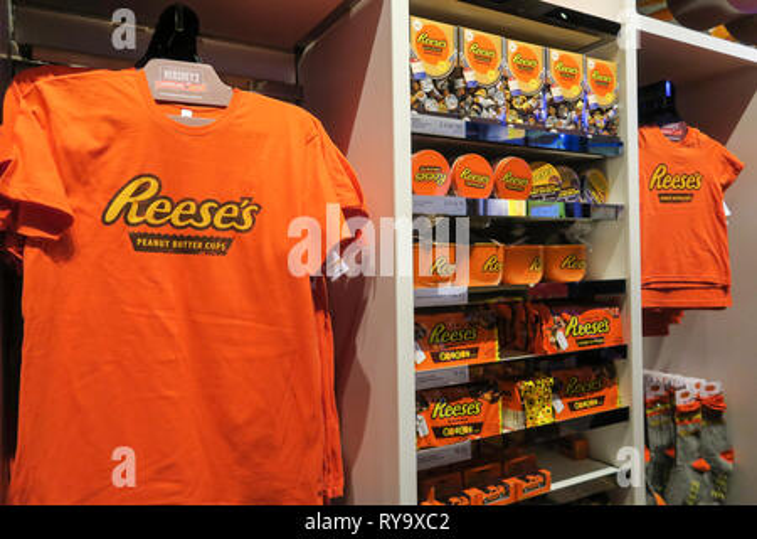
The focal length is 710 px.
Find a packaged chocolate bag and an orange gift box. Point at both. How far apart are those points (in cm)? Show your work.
Packaged chocolate bag: at (434, 68), depth ≈ 159.2 cm
Orange gift box: at (456, 339), depth ≈ 165.8 cm
Difference across the image ≈ 61.9 cm
Depth difference = 165.8 − 159.2 = 6.6 cm
Straight-line distance = √(difference across the image² + depth difference²) = √(61.9² + 6.6²) = 62.3 cm
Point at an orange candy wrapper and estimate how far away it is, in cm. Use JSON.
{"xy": [577, 329], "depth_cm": 181.7}
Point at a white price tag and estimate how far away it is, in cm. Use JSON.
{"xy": [444, 455], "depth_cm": 158.3}
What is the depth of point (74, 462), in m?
1.32
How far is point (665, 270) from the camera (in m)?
2.16
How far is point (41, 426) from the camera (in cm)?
131.3
